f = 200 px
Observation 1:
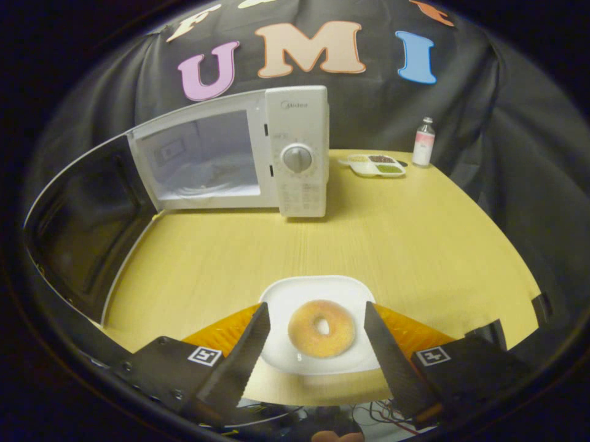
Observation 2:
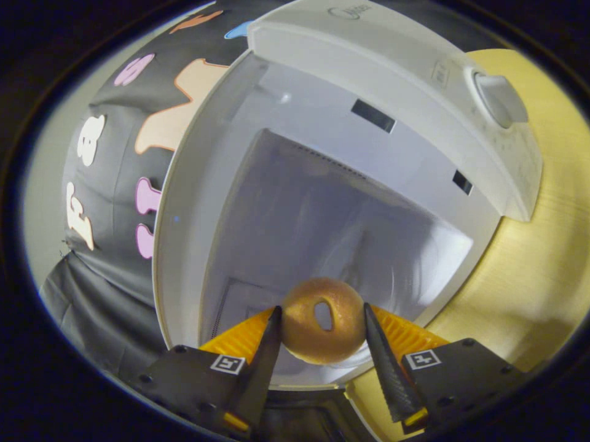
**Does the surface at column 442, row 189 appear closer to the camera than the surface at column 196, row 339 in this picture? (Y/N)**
Y

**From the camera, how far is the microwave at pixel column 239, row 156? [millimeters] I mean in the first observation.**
Approx. 345 mm

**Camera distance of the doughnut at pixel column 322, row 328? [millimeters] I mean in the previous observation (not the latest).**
Approx. 179 mm

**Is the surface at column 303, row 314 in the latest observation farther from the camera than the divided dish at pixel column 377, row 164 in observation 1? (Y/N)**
N

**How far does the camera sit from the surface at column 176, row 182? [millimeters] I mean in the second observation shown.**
Approx. 81 mm

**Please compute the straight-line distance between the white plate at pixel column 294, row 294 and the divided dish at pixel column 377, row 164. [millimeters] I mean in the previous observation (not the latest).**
Approx. 460 mm

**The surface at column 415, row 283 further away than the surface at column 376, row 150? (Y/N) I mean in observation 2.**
Y

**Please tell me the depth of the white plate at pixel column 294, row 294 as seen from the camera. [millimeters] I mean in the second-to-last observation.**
Approx. 233 mm

